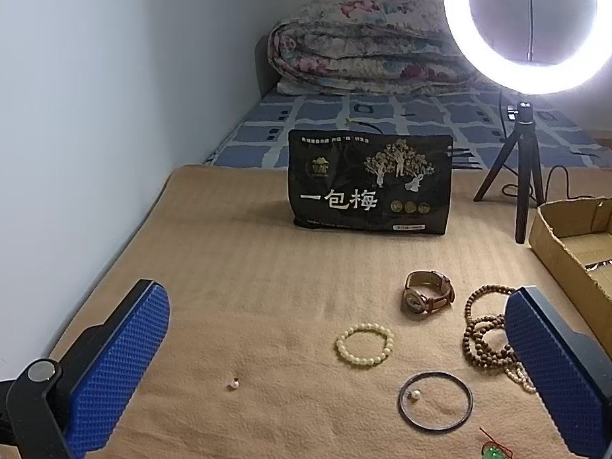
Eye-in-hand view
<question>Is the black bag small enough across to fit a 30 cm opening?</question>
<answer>Yes</answer>
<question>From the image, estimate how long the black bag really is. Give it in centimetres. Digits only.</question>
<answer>23.4</answer>
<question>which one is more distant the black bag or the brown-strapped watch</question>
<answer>black bag</answer>
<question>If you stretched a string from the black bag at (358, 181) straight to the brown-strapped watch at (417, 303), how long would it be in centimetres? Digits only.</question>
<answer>20.6</answer>
